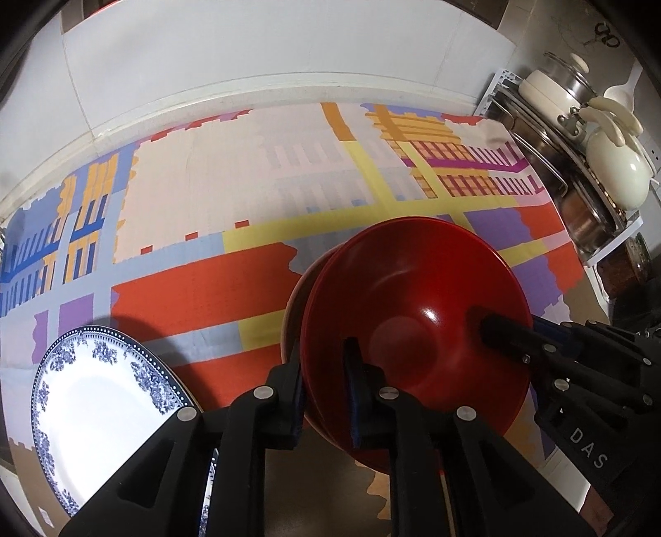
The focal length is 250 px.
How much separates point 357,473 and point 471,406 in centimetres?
9.4

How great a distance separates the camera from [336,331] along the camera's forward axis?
12.2cm

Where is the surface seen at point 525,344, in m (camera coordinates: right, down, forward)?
(0.093, 0.030, 0.090)

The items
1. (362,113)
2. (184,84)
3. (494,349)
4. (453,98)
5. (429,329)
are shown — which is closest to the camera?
(494,349)

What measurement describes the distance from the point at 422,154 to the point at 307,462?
37.8 centimetres

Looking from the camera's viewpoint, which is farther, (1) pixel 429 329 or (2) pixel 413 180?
(2) pixel 413 180

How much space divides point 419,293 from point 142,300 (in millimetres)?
216

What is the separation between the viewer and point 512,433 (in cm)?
16.1

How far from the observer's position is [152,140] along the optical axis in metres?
0.25

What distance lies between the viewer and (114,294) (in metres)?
0.17

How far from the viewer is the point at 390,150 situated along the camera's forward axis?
30.1 cm

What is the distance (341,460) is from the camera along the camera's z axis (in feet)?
0.48

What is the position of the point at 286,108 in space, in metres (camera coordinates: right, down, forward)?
(-0.059, -0.248, 0.300)

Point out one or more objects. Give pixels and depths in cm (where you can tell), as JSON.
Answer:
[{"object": "white wall", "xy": [269, 54]}, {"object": "rack", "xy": [613, 243]}, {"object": "patchwork-patterned cloth", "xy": [256, 198], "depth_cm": 23.5}]

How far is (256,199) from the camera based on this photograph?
0.769 feet

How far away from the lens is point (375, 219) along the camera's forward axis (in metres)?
0.24

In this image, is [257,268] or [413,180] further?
[413,180]

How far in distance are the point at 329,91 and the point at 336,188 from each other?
197 millimetres
